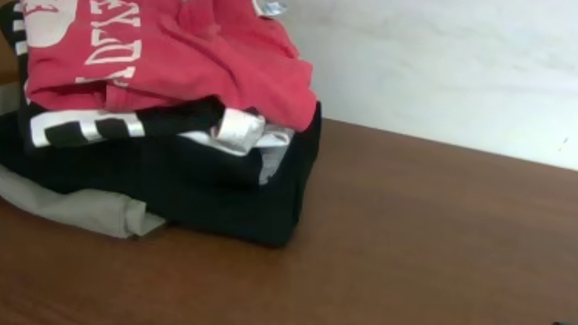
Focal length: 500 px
Prompt: If I'm looking through this camera, how far away is the spot at pixel (441, 207), in inches? Roughly is fine.
Response: 19 in.

Prompt: If I'm looking through this camera, how far away is the spot at pixel (383, 256), in inches? Roughly is fine.
Response: 16 in.

Prompt: If I'm looking through this camera, how far away is the spot at pixel (181, 322), in inches? Roughly is fine.
Response: 13 in.

Prompt: If I'm looking through this camera, how far away is the spot at pixel (298, 174), in inches? Roughly is fine.
Response: 18 in.

Prompt: If I'm looking through this camera, how far away is the spot at pixel (490, 239), in inches? Roughly is fine.
Response: 17 in.

Prompt: If I'm looking through this camera, how far away is the spot at pixel (497, 54), in inches? Roughly is fine.
Response: 22 in.

